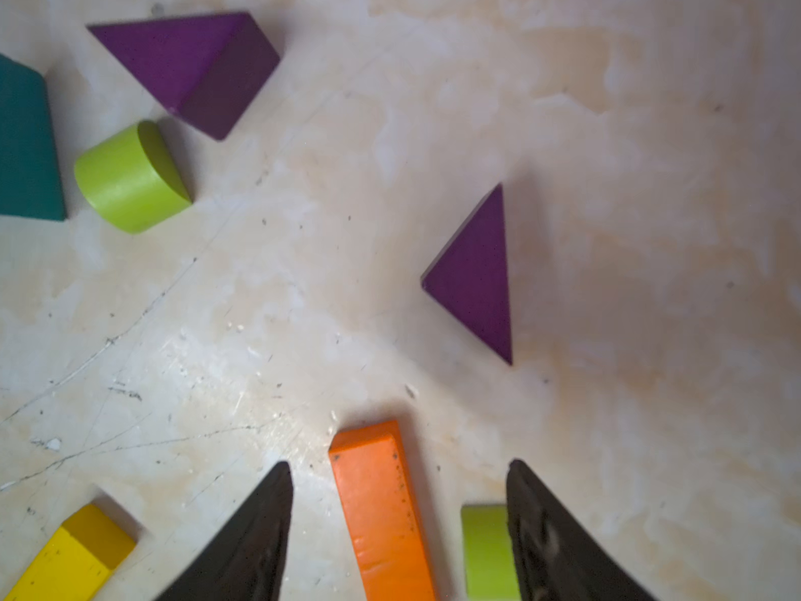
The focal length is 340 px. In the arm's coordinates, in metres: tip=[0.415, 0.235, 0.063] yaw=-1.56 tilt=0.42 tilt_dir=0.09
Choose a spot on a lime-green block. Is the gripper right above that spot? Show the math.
Lime-green block: at (126, 173)
Spot straight below the gripper: (398, 414)
Gap right in the image ≈ -0.104 m
Gap up in the image ≈ 0.091 m
Image right, in the arm's axes = (cos(yaw), sin(yaw)) = (cos(-1.56), sin(-1.56)) = (0.011, -1.000)
Image up, in the arm's axes = (-sin(yaw), cos(yaw)) = (1.000, 0.011)
Move = gap right * image right + gap up * image up = -0.104 * (0.011, -1.000) + 0.091 * (1.000, 0.011) = (0.090, 0.105) m
Goal = tip + move = (0.415, 0.235) + (0.090, 0.105) = (0.505, 0.340) m
Length of the move = sqrt(0.090^2 + 0.105^2) = 0.138 m
Lined up (within 0.02 m)? 0.138 >= 0.02, so no
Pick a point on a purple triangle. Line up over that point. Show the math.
Purple triangle: at (467, 281)
Spot straight below the gripper: (398, 414)
Gap right in the image ≈ 0.023 m
Gap up in the image ≈ 0.055 m
Image right, in the arm's axes = (cos(yaw), sin(yaw)) = (cos(-1.56), sin(-1.56)) = (0.011, -1.000)
Image up, in the arm's axes = (-sin(yaw), cos(yaw)) = (1.000, 0.011)
Move = gap right * image right + gap up * image up = 0.023 * (0.011, -1.000) + 0.055 * (1.000, 0.011) = (0.055, -0.022) m
Goal = tip + move = (0.415, 0.235) + (0.055, -0.022) = (0.470, 0.213) m
Length of the move = sqrt(0.055^2 + (-0.022)^2) = 0.059 m
Already lined up (within 0.02 m)? 0.059 >= 0.02, so no
